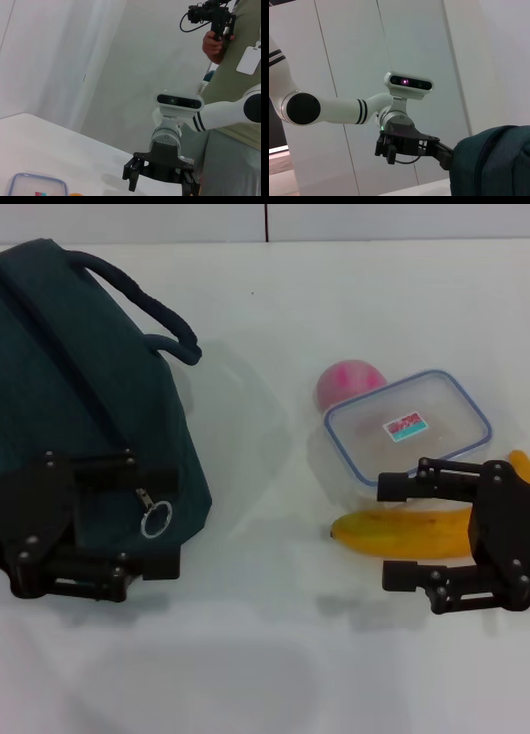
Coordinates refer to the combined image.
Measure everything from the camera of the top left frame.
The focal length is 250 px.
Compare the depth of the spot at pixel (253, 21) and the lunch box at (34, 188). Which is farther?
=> spot at pixel (253, 21)
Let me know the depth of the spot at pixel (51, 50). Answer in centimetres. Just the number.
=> 85.5
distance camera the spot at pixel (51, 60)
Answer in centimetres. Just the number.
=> 88.9
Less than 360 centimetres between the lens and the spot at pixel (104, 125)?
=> Yes
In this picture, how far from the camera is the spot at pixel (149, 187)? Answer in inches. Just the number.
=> 25.9
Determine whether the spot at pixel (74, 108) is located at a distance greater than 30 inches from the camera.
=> Yes
